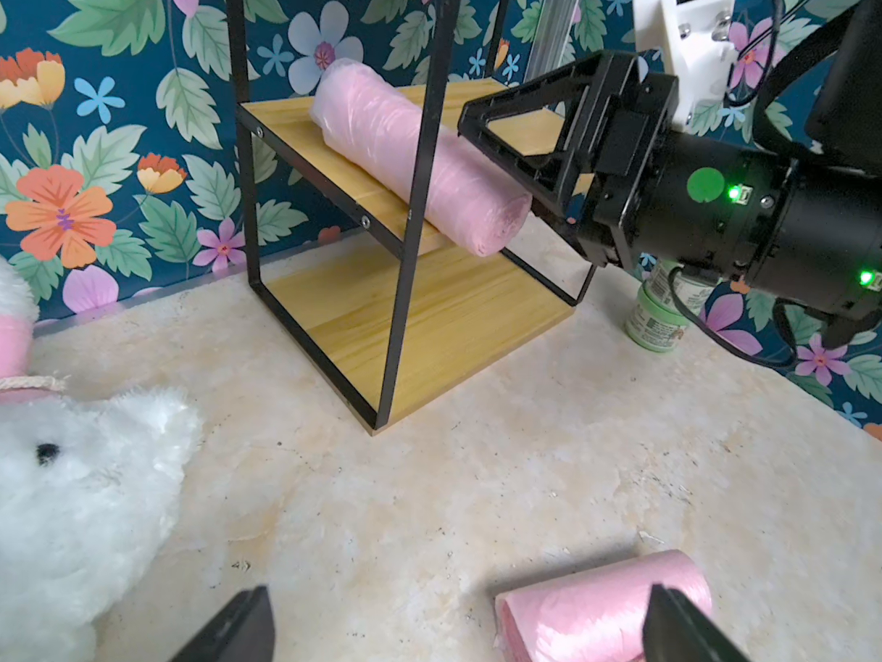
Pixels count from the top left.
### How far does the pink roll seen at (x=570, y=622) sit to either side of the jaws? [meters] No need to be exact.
0.06 m to the right.

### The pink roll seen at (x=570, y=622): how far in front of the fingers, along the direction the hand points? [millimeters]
~123 mm.

